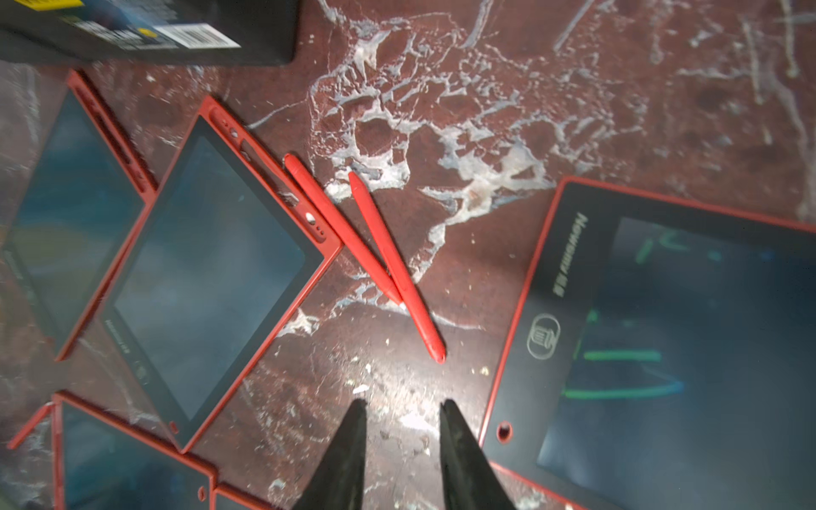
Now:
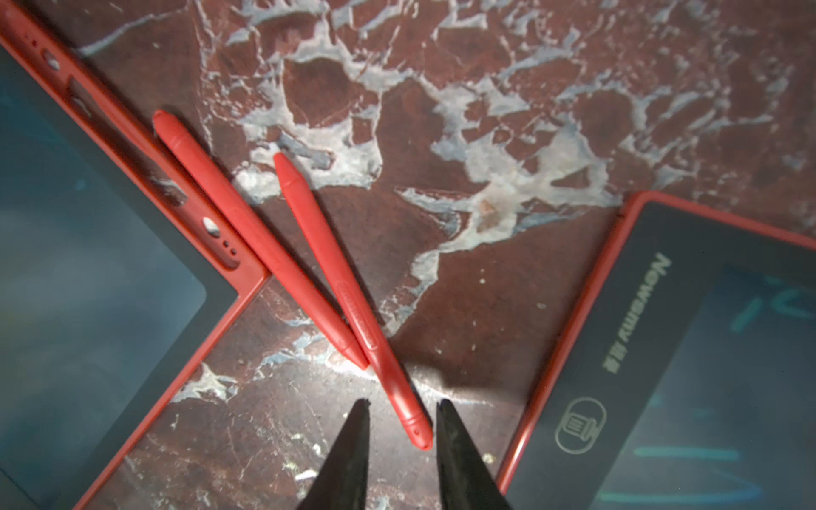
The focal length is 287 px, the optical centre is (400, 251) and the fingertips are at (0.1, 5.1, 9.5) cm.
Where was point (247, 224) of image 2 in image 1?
[331, 215]
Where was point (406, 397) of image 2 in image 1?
[427, 325]
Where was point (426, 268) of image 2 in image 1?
[438, 235]
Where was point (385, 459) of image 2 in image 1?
[413, 373]
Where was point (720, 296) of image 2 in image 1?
[625, 239]
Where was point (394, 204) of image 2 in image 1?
[417, 197]
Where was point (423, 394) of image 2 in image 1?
[438, 322]
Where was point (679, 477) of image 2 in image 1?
[619, 375]
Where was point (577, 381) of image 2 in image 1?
[537, 304]
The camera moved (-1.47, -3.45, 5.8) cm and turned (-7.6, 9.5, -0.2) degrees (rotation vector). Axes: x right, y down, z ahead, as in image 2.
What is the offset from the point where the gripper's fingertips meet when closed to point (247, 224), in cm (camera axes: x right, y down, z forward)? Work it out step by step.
In image 1: (331, 215)
Lens distortion: small
Without the rotation = (331, 215) rotated by (7.6, -9.5, 0.2) degrees = (276, 172)
Parallax in y = 172 − 224 = -52 px
Pixels from centre = 172 − 251 = -79 px
Depth = (focal length × move down − pixels from centre × move ahead) ÷ parallax = (287 × (-3.45) − (-79) × 5.8) ÷ (-52) = (-990.15 − (-458.2)) ÷ (-52) = -531.95 ÷ (-52) = 10.2 cm
Right of the camera = (x − centre x) × depth ÷ focal length = (247 − 400) × 10.2 ÷ 287 = -5.4 cm
Down from the camera = (y − centre y) × depth ÷ focal length = (224 − 251) × 10.2 ÷ 287 = -1.0 cm
From the fingertips = (right, down, depth) − fingertips = (-5.4, -1.0, 10.2) − (0.1, 5.1, 9.5) = (-5.5, -6.1, 0.7) cm
Between the fingers? no
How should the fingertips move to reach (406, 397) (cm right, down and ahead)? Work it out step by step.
In image 1: (427, 325)
Lens distortion: small
Without the rotation = (427, 325) rotated by (7.6, -9.5, 0.2) degrees = (379, 285)
Parallax in y = 285 − 397 = -112 px
Pixels from centre = 285 − 251 = 34 px
Depth = (focal length × move down − pixels from centre × move ahead) ÷ parallax = (287 × (-3.45) − 34 × 5.8) ÷ (-112) = (-990.15 − 197.2) ÷ (-112) = -1187.35 ÷ (-112) = 10.6 cm
Right of the camera ≈ 0.2 cm
Down from the camera ≈ 5.1 cm
From the fingertips = (right, down, depth) − fingertips = (0.2, 5.1, 10.6) − (0.1, 5.1, 9.5) = (0.1, 0.0, 1.1) cm
Between the fingers? maybe
